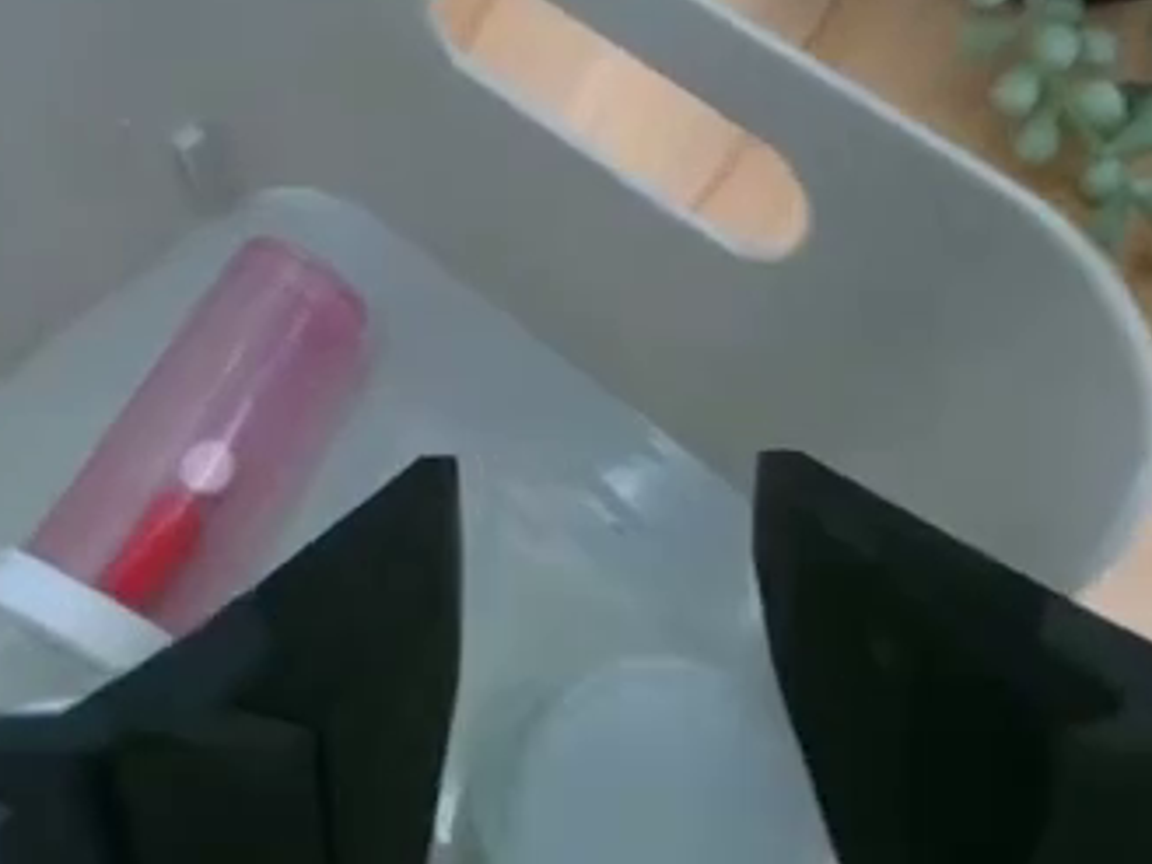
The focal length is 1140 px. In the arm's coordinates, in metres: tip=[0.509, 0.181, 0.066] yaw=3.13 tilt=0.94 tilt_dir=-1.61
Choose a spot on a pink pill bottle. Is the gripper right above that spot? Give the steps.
Pink pill bottle: pixel (201, 445)
Spot straight below the gripper: (576, 689)
Gap right in the picture ≈ -0.056 m
Gap up in the picture ≈ 0.034 m
Picture right, in the arm's axes = (cos(yaw), sin(yaw)) = (cos(3.13), sin(3.13)) = (-1.000, 0.012)
Picture up, in the arm's axes = (-sin(yaw), cos(yaw)) = (-0.012, -1.000)
Move = gap right * picture right + gap up * picture up = -0.056 * (-1.000, 0.012) + 0.034 * (-0.012, -1.000) = (0.056, -0.035) m
Target = tip + move = (0.509, 0.181) + (0.056, -0.035) = (0.565, 0.146) m
Distance to move = sqrt(0.056^2 + (-0.035)^2) = 0.066 m
Lined up (within 0.02 m)? 0.066 >= 0.02, so no
